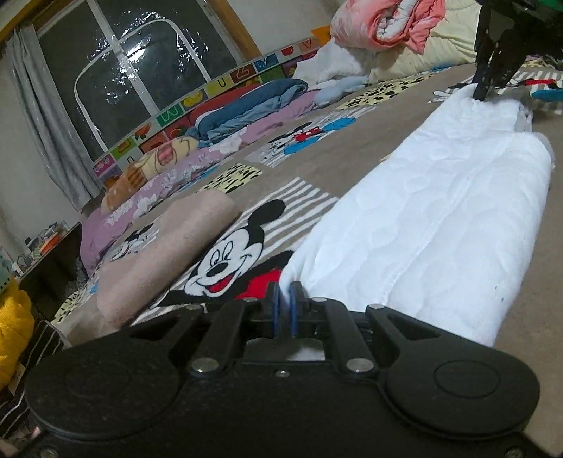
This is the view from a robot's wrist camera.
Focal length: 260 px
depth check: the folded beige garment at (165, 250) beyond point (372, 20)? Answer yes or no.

No

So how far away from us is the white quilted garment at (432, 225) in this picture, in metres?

0.145 metres, roughly.

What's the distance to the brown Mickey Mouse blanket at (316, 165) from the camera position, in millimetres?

404 millimetres.

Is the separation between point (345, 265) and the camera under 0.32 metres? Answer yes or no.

Yes

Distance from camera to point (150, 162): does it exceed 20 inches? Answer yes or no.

Yes

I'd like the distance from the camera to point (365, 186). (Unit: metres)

Approximately 0.189 metres.

